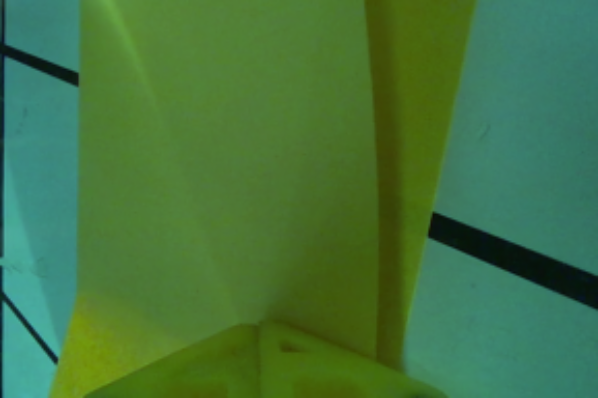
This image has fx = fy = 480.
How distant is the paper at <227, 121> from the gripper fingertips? about 4.5cm
